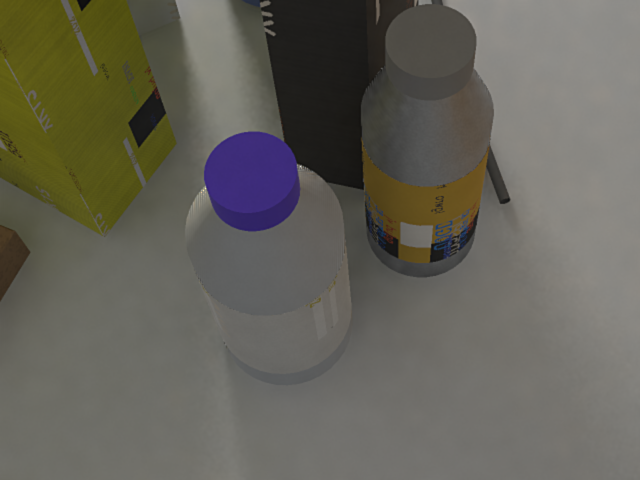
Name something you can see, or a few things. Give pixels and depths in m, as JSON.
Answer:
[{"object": "bottle", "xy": [271, 260], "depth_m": 0.351}]

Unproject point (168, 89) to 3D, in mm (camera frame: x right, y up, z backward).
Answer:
(-74, 73, -511)

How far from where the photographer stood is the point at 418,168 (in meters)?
0.374

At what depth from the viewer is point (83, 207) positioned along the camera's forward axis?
45.5cm

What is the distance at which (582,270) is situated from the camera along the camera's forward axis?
45.6 centimetres

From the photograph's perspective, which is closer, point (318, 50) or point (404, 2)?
point (318, 50)

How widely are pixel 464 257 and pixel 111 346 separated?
0.158m

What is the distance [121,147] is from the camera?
1.482ft

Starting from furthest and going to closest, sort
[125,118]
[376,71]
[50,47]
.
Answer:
1. [125,118]
2. [376,71]
3. [50,47]

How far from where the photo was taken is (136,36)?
1.379 ft

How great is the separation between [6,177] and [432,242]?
20.2 centimetres

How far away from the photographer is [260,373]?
0.433 metres

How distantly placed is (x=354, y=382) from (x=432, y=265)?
6.0 cm

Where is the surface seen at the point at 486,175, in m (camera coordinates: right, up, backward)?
(0.076, 0.029, -0.479)

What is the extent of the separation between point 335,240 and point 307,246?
1.4 cm

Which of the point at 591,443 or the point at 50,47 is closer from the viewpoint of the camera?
the point at 50,47

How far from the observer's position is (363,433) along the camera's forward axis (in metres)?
0.430

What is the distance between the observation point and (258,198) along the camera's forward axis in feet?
1.088
